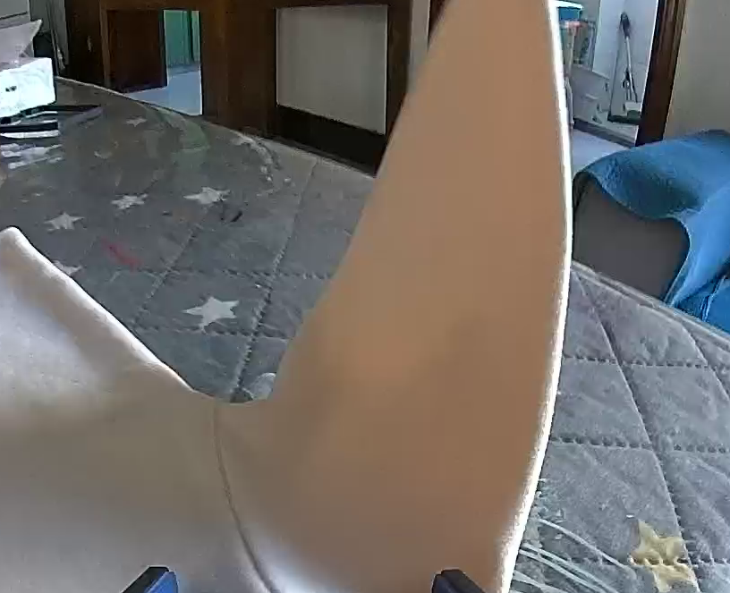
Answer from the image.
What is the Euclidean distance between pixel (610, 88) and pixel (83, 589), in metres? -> 4.187 m.
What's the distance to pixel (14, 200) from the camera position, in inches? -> 16.5 in.
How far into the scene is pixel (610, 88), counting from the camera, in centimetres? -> 377.2 cm.
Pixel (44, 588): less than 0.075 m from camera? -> No.
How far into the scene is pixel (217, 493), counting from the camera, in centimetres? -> 18.6 cm.
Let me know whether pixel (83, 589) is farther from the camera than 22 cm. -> No.
